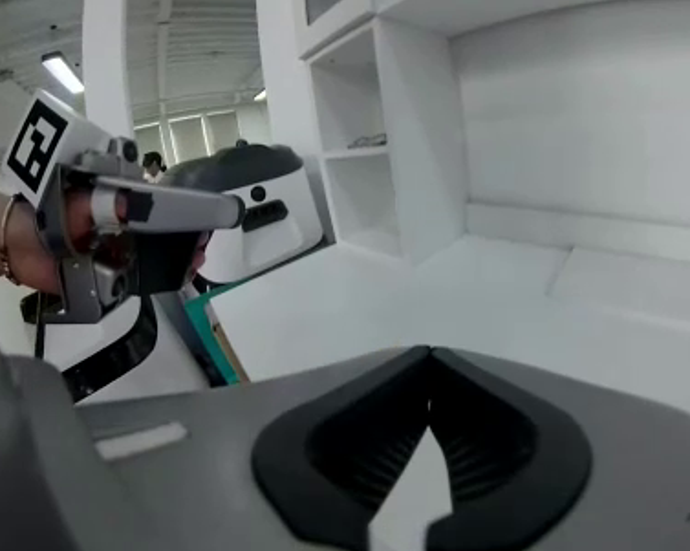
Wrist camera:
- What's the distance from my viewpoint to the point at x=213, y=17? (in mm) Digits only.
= 2148
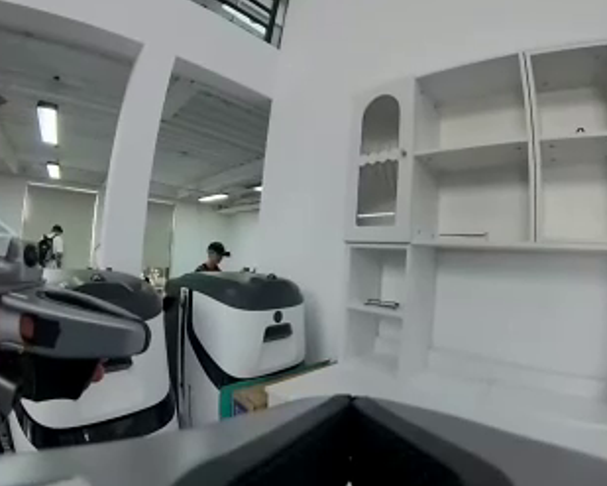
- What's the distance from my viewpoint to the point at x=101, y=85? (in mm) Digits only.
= 2382
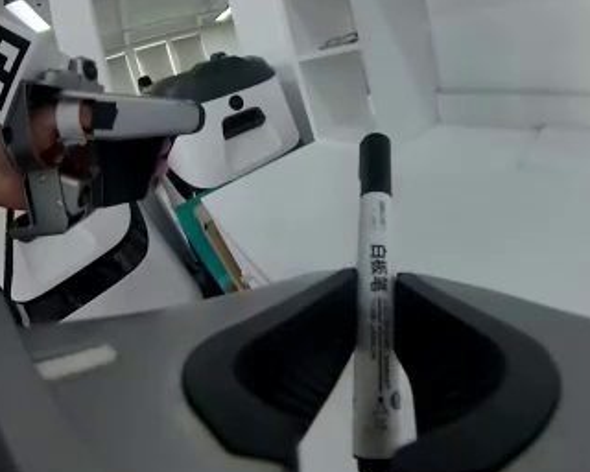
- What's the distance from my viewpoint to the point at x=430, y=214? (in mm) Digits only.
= 376
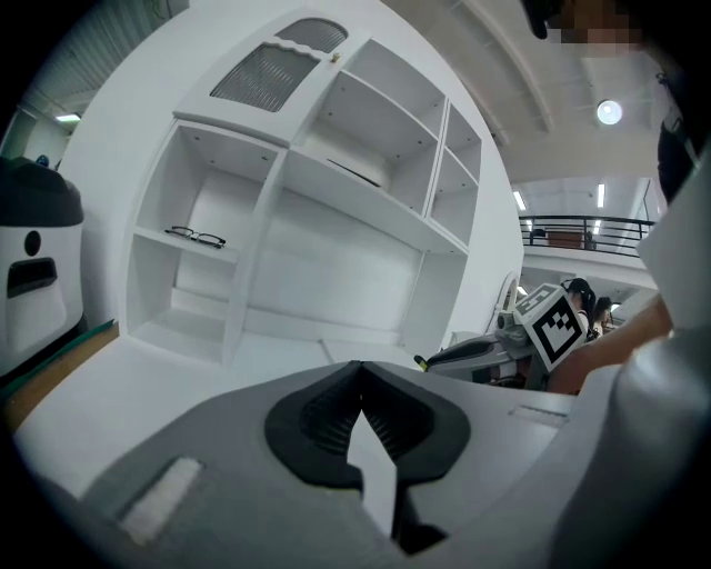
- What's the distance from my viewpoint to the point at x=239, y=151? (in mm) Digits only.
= 281
